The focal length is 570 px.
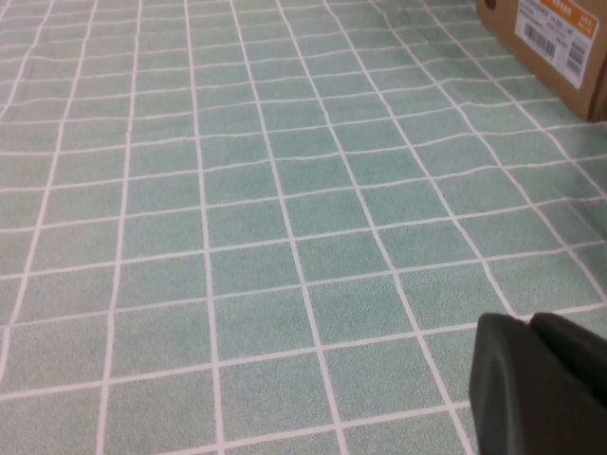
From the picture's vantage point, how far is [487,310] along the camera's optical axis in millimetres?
278

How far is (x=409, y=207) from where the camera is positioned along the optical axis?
13.39 inches

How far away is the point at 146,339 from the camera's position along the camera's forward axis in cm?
27.0

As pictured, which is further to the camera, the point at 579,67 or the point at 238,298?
the point at 579,67

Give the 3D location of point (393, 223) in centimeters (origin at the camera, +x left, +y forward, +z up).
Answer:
(-5.4, 32.9, 0.7)

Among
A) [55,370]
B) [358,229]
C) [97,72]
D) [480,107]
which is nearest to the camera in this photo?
[55,370]

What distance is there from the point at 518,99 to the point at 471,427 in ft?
0.950

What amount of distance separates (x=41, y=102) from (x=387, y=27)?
31.9 cm

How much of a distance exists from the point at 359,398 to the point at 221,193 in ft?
0.542

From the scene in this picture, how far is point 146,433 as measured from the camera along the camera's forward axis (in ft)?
0.767

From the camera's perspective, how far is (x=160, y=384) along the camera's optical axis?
251 mm

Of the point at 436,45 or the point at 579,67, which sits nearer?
the point at 579,67

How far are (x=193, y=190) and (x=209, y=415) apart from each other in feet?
0.533

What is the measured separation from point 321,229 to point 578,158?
0.180 meters

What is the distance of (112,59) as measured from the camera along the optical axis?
1.667ft

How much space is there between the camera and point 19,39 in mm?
545

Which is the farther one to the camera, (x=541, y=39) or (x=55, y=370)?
(x=541, y=39)

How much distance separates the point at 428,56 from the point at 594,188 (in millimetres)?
207

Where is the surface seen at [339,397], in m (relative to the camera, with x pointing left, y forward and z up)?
(-0.017, 0.243, -0.069)

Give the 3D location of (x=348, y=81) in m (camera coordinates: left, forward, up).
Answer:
(-0.040, 0.469, 0.127)

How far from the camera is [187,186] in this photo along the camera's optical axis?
14.30 inches

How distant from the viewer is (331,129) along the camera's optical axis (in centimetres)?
41.2

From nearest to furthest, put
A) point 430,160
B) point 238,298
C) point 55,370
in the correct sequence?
point 55,370
point 238,298
point 430,160
